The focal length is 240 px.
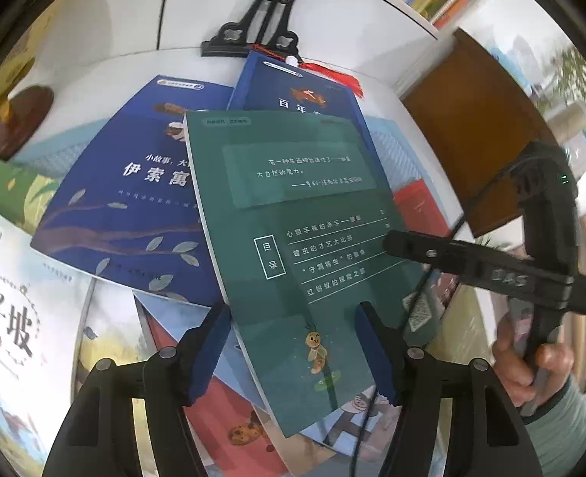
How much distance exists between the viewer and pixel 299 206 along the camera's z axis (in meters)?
0.158

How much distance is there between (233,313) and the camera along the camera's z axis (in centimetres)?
11.7

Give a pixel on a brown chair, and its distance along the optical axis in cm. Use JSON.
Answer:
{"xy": [483, 141], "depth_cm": 31.5}

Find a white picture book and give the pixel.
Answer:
[21, 326]

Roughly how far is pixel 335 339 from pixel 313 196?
97 millimetres

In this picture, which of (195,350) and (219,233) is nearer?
(195,350)

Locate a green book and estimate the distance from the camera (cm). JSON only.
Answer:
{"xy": [306, 257], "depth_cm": 14.7}

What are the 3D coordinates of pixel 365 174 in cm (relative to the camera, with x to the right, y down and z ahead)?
(6.6, -5.8, 20.3)

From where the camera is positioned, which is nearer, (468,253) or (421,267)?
(468,253)

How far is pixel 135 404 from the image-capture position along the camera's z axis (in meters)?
0.087

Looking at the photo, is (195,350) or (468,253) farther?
(468,253)

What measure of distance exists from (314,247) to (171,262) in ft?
0.287

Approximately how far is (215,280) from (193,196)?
0.059m

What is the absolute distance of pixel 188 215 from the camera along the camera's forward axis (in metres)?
0.138

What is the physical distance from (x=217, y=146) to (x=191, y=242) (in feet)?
0.219

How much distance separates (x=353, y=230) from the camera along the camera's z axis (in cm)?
16.9

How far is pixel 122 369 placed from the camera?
0.199 ft

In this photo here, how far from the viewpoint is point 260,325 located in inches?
4.79

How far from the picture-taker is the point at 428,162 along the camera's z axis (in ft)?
1.125

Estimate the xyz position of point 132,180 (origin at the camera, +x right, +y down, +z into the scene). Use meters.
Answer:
(-0.110, -0.041, 0.133)
